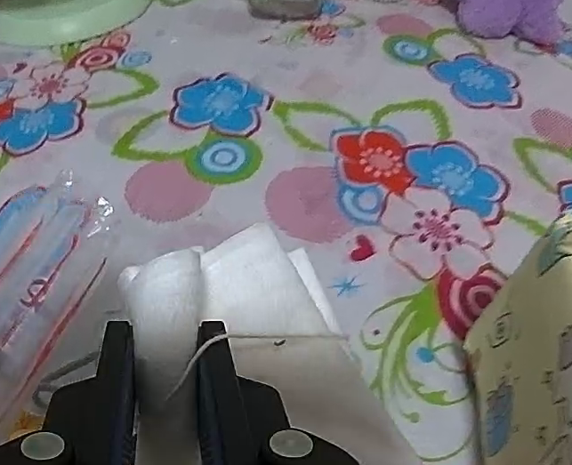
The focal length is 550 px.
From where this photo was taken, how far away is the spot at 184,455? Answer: 10.6cm.
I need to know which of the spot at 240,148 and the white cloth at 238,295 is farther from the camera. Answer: The spot at 240,148.
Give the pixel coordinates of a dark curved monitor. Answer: I don't see any dark curved monitor in this image.
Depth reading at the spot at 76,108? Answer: 38.5cm.
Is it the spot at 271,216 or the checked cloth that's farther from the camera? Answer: I can't tell, because I don't see any checked cloth.
